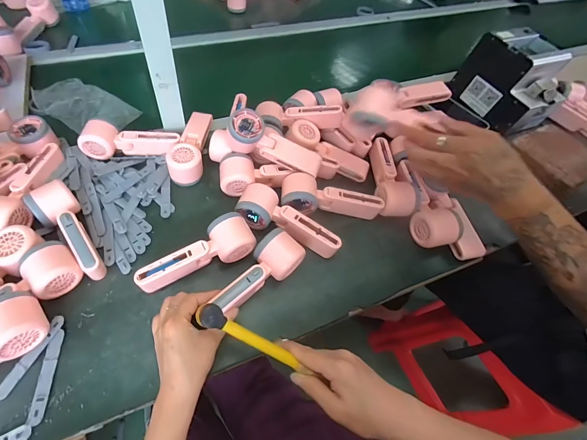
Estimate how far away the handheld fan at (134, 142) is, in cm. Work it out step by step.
Edge pixels: (78, 136), (167, 152)
True size: about 16.2 cm
Size in pixels = sqrt((167 - 78)^2 + (152 - 136)^2) = 90 px
Focal length: about 300 px
Distance = focal length * true size / size in pixels = 300 * 16.2 / 90 = 54.0 cm
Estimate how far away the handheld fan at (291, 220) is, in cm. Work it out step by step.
Edge pixels: (242, 194), (330, 257)
True size: about 17.5 cm
Size in pixels = sqrt((330 - 242)^2 + (257 - 194)^2) = 108 px
Distance = focal length * true size / size in pixels = 300 * 17.5 / 108 = 48.6 cm
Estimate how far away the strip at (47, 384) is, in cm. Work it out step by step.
Edge pixels: (59, 329), (32, 427)
True size: about 12.0 cm
Size in pixels = sqrt((59 - 32)^2 + (427 - 329)^2) = 102 px
Distance = focal length * true size / size in pixels = 300 * 12.0 / 102 = 35.3 cm
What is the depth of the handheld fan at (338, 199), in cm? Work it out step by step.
Edge pixels: (282, 182), (379, 213)
True size: about 17.3 cm
Size in pixels = sqrt((379 - 282)^2 + (213 - 182)^2) = 102 px
Distance = focal length * true size / size in pixels = 300 * 17.3 / 102 = 50.9 cm
